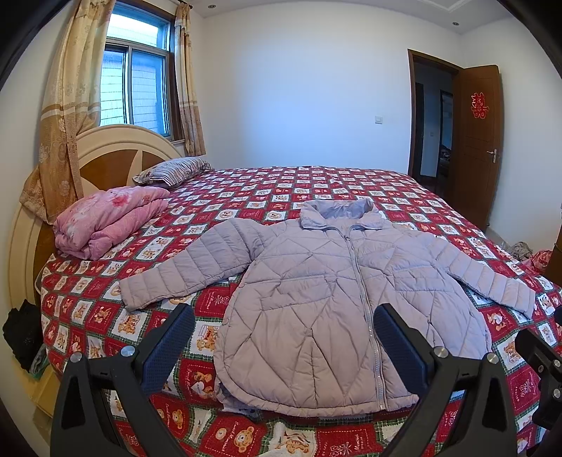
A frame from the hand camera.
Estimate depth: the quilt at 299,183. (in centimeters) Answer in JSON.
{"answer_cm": 115.4}
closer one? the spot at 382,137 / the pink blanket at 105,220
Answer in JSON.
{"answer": "pink blanket at 105,220"}
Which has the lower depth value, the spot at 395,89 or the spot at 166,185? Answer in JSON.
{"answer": "spot at 166,185"}
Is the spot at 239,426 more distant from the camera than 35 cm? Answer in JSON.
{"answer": false}
